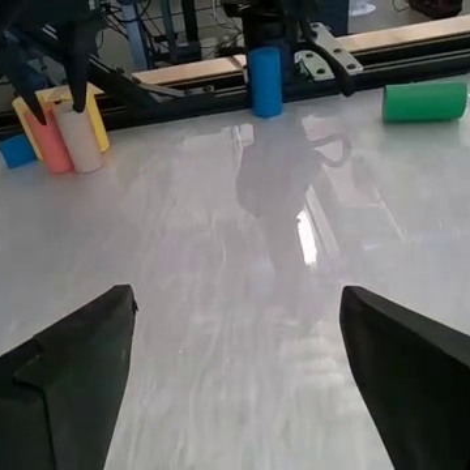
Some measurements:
Q1. To line the hand up with the blue cylinder seen at <265, 56>, how far left or right, and how far up or down?
A1. Right 0.05 metres, then up 0.07 metres

Q2. Question for the scene: gripper goes 0.2 metres ahead in its facing direction — is the blue block seen at <15, 148> still beyond it?
A2. Yes

Q3. Would you need to slide right to line up with the blue block seen at <15, 148>?
A3. No

